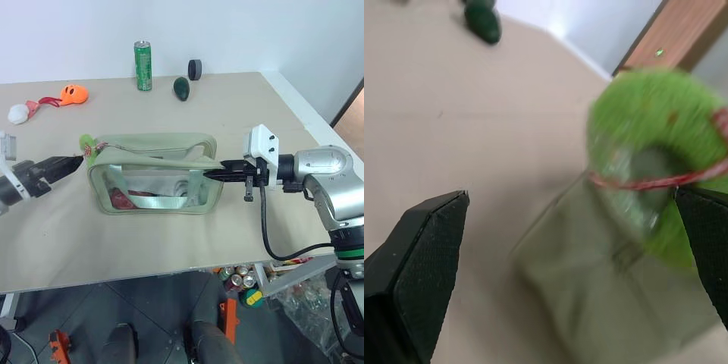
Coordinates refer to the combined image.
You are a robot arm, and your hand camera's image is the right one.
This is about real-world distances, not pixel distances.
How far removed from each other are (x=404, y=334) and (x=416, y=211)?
30mm

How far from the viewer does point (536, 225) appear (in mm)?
177

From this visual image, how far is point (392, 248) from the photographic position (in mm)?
64

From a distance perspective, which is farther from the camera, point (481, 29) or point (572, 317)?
point (481, 29)

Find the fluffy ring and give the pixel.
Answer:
(668, 151)

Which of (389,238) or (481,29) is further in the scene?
(481,29)

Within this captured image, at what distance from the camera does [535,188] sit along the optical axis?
0.273 metres

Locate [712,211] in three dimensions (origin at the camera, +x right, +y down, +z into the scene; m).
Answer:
(0.046, 0.008, 0.081)

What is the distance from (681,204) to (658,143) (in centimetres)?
2.9

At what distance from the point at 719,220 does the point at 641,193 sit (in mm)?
38

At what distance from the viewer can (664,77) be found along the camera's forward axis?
0.117 meters

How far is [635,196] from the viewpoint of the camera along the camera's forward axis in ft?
0.373

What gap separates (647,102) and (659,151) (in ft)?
0.064

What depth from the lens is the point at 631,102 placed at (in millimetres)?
117

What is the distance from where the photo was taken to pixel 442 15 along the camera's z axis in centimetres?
49.8

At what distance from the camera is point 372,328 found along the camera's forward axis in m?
0.056

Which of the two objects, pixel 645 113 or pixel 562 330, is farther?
pixel 562 330

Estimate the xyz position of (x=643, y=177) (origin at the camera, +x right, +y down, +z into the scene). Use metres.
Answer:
(0.038, -0.002, 0.115)
